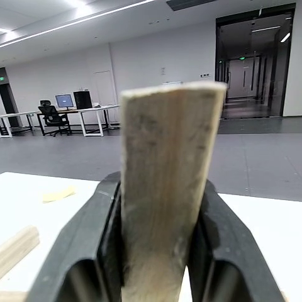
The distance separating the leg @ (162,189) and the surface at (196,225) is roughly 0.7 inches.
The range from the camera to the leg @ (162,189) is 2.3 inches.
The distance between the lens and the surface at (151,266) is 2.6 inches.
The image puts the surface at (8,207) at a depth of 18.8 inches.
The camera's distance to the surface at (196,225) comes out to 2.5 inches.
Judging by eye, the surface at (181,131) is 2.2 inches from the camera.
